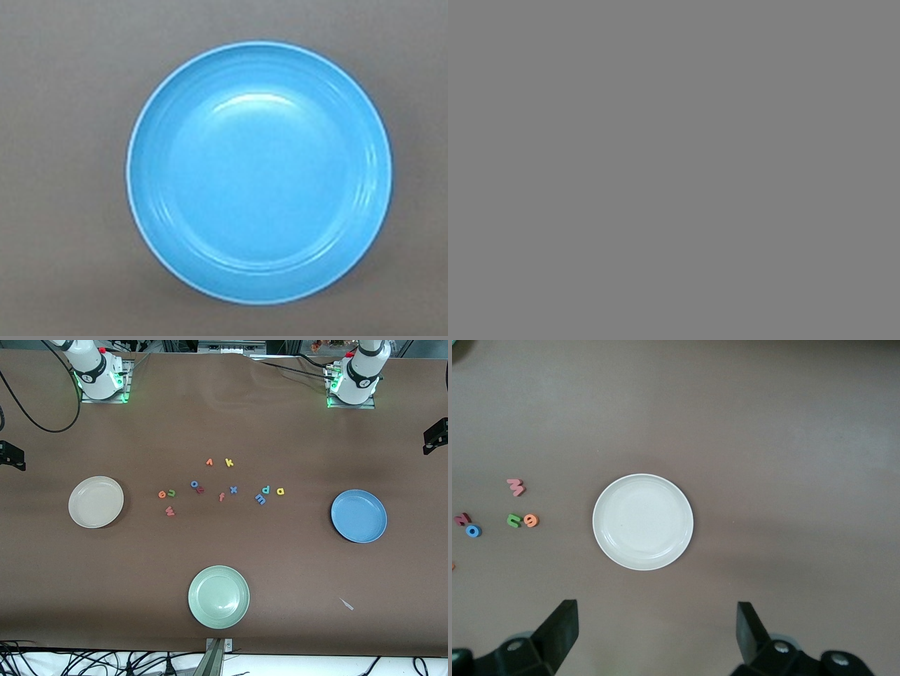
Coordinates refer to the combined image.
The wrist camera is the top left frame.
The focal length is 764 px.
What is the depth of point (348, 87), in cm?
55.9
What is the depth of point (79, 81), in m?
0.586
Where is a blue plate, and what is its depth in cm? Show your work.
Position in the image: (260, 173)
Endpoints: (126, 173), (392, 173)
Size in the image = 392 - 126 = 266 px
Physical size ≈ 19.8 cm
Distance from the camera = focal length · physical size / size in the image = 764 · 19.8 / 266 = 56.9 cm
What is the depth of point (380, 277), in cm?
59.9
